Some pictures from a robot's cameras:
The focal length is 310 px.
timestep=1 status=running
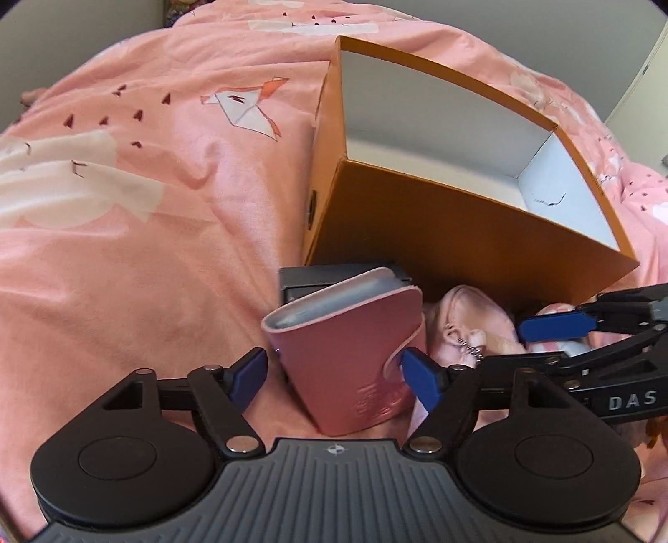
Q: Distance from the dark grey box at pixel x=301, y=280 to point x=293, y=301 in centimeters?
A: 2.1 centimetres
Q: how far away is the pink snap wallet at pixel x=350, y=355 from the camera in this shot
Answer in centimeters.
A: 14.6 centimetres
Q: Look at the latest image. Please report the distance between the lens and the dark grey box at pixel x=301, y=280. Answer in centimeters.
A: 16.0 centimetres
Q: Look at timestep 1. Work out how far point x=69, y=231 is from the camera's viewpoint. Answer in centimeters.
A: 10.9 centimetres
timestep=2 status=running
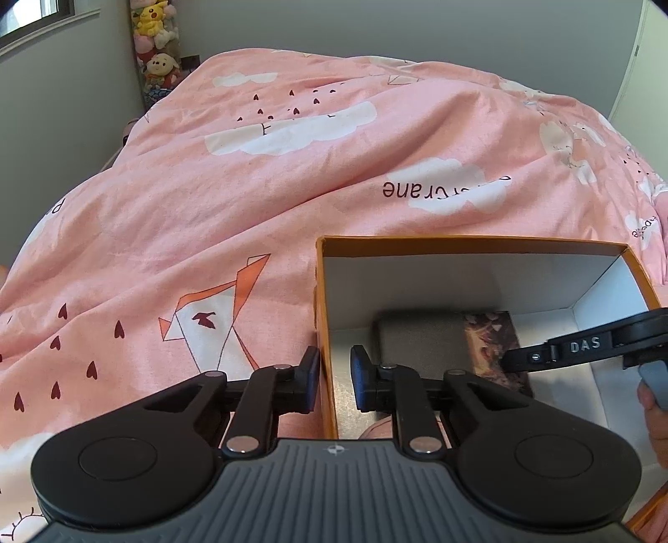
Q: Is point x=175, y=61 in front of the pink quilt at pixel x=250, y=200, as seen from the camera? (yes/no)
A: no
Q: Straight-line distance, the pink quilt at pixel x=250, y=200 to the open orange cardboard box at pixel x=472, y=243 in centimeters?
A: 19.2 centimetres
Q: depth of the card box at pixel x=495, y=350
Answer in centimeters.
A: 23.2 centimetres
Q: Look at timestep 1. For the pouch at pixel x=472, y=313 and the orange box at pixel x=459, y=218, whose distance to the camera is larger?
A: the pouch
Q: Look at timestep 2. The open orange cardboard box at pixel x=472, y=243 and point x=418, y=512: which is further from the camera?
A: the open orange cardboard box at pixel x=472, y=243
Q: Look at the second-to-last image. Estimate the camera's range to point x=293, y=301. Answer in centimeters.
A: 14.2 centimetres
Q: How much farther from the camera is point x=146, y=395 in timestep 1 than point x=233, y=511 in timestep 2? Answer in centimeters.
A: 3.3 centimetres
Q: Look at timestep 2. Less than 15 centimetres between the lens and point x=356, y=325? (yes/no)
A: no
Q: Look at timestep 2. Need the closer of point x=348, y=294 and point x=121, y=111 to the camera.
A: point x=348, y=294
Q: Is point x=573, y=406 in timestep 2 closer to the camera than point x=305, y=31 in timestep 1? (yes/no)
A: yes
